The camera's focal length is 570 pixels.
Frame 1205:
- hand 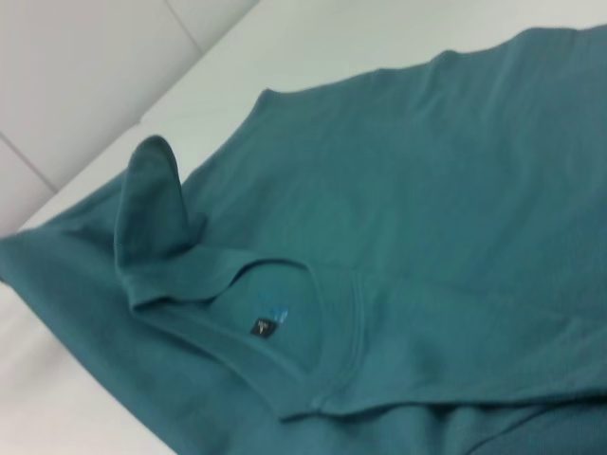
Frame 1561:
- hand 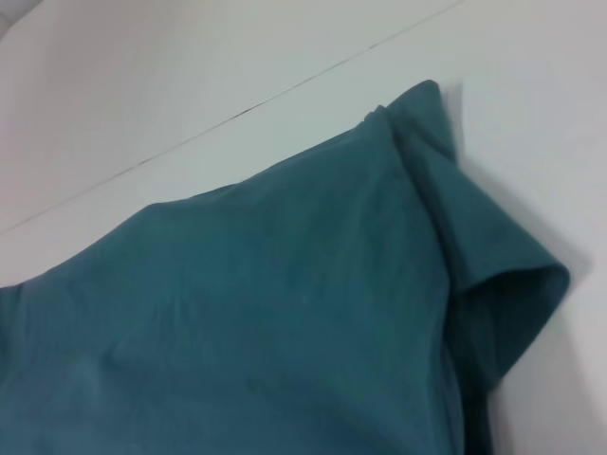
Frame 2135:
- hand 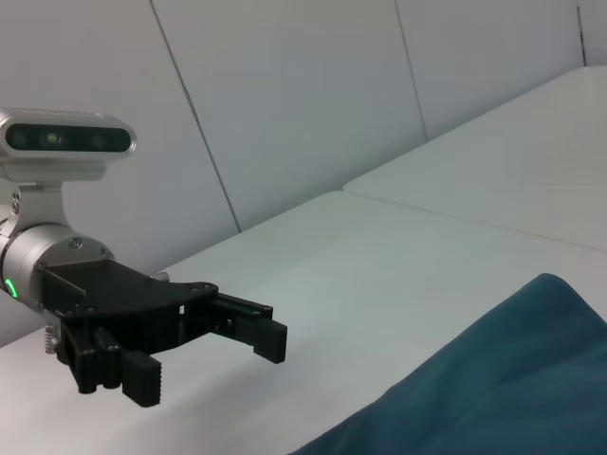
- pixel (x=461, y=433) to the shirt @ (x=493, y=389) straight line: 40 mm
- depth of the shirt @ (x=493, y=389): 397 mm
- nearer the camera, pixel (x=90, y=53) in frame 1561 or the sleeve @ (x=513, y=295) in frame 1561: the sleeve @ (x=513, y=295) in frame 1561
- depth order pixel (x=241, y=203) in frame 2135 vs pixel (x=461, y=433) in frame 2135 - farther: pixel (x=241, y=203) in frame 2135
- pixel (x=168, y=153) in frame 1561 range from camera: 479 mm
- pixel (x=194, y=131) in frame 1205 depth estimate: 806 mm
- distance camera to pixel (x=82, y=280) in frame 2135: 376 mm
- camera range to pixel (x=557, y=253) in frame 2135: 548 mm
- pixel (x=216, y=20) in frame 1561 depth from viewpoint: 557 mm
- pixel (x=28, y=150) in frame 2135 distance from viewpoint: 368 mm
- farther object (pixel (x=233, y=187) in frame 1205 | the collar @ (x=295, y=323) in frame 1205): pixel (x=233, y=187) in frame 1205
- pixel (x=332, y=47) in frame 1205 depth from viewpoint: 751 mm
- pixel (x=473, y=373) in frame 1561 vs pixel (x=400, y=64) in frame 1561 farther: pixel (x=400, y=64) in frame 1561
